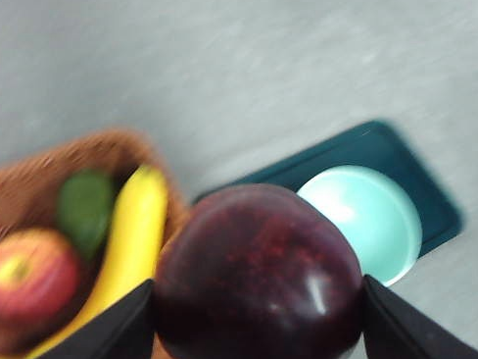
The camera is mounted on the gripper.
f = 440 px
Prompt: Can I get the width of the green fruit? (in millimeters) Roughly is fine. Don't use digits.
Response: Forty-five millimetres.

Prompt: length the green fruit please
(in millimeters) Roughly is fine. Don't use digits.
Response: Seventy-four millimetres.

Prompt: Estimate depth: the dark maroon plum. (in millimeters) Roughly is fine. Don't use digits.
Response: One hundred two millimetres.

Prompt: how far away is the green fruit from the camera in this shot
(in millimeters) Roughly is fine. Don't use digits.
Response: Three hundred eighty-four millimetres.

